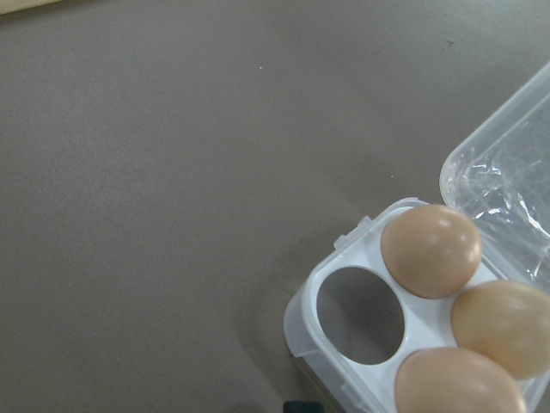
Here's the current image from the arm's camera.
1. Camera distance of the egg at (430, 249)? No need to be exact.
Somewhere near 17 centimetres.
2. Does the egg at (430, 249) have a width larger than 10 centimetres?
No
